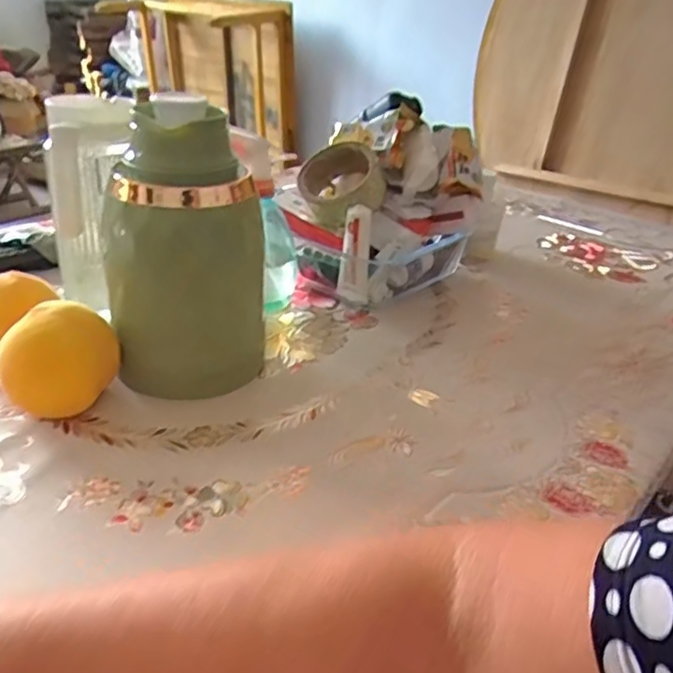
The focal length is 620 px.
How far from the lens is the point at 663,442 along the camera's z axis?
1.672 ft

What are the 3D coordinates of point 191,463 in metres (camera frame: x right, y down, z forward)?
(-0.103, 0.090, 0.443)

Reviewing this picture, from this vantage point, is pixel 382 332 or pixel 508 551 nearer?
pixel 508 551

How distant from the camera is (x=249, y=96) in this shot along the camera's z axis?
2616 mm

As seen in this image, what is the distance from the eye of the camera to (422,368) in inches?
22.70

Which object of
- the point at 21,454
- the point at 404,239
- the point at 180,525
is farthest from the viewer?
the point at 404,239

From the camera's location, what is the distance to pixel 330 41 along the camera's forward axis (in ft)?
8.171

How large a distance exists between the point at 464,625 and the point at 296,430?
27.6 cm

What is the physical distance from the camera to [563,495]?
441 millimetres

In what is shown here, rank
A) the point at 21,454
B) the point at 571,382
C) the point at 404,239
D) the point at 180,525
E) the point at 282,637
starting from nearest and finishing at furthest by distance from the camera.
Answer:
the point at 282,637 < the point at 180,525 < the point at 21,454 < the point at 571,382 < the point at 404,239

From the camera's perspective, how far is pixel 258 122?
2684 mm

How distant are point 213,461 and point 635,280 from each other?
630mm

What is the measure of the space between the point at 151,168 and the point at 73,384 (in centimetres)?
16.8

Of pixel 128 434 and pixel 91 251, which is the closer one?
pixel 128 434

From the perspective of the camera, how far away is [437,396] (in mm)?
539

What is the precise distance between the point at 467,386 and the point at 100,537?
328 mm

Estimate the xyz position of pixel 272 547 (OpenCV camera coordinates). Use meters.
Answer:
(-0.039, 0.128, 0.378)

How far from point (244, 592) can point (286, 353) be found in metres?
0.353

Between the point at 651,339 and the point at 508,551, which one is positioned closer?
the point at 508,551

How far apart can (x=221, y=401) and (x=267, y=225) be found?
213 millimetres

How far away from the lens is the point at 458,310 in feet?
2.287

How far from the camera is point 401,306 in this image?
0.686 m

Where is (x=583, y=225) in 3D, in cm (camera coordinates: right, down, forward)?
(39.4, -17.7, 99.5)
